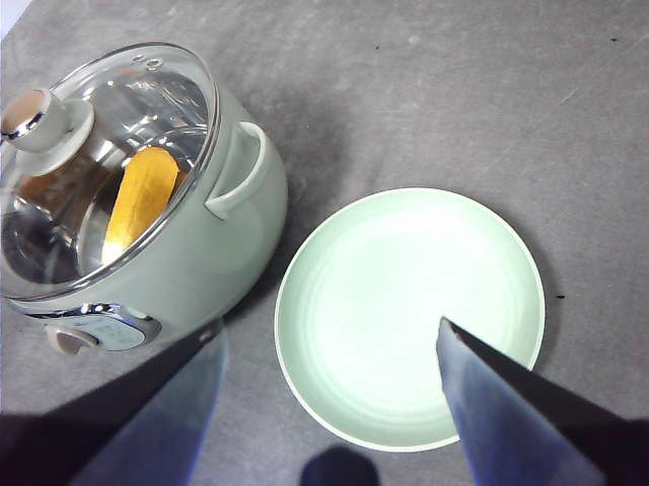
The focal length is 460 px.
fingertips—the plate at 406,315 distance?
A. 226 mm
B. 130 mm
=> A
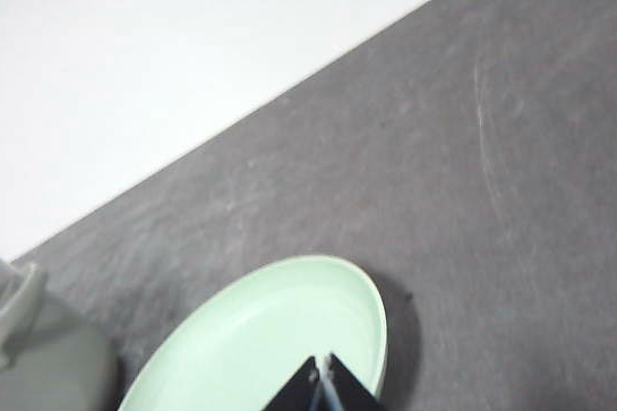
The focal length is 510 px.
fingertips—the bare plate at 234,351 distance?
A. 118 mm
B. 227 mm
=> B
